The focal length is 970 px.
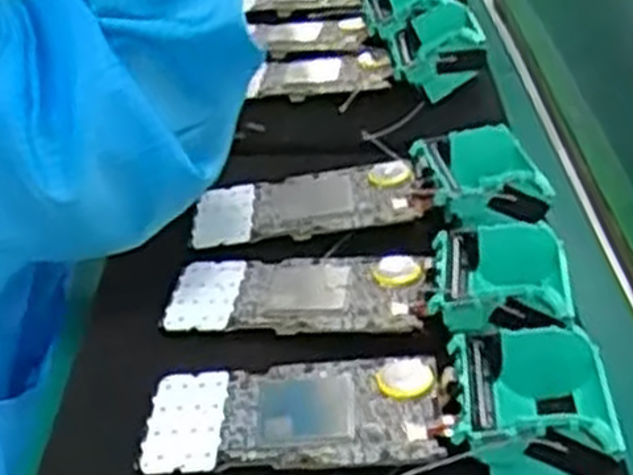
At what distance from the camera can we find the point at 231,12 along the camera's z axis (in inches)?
17.10

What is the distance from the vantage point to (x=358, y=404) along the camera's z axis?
0.44m

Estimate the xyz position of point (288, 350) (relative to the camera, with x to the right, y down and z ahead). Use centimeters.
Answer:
(-1.4, 5.5, 47.5)

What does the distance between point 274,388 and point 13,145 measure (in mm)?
163

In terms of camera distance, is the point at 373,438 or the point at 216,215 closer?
the point at 373,438

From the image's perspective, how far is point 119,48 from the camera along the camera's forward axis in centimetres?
43.2

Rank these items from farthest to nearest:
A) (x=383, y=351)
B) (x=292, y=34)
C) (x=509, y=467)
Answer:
(x=292, y=34) > (x=383, y=351) > (x=509, y=467)

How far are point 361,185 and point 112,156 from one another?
0.656 feet

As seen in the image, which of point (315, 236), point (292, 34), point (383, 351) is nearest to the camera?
point (383, 351)

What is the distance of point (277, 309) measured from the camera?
1.632ft

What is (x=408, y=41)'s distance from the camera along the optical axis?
0.74 meters

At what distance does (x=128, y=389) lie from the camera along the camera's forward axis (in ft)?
1.51

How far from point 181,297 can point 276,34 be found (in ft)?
1.19

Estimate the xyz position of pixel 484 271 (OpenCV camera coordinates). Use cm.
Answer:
(8.5, 1.7, 51.8)

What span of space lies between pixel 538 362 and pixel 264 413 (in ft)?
0.41

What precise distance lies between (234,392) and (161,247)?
0.14 meters

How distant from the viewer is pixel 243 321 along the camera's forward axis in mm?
494

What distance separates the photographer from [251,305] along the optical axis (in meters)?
0.50

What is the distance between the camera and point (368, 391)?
0.44 m

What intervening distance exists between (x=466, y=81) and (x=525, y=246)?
21.5 cm

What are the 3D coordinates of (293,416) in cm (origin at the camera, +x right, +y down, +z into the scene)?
(-1.1, 7.9, 43.3)

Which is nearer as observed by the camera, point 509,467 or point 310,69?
point 509,467
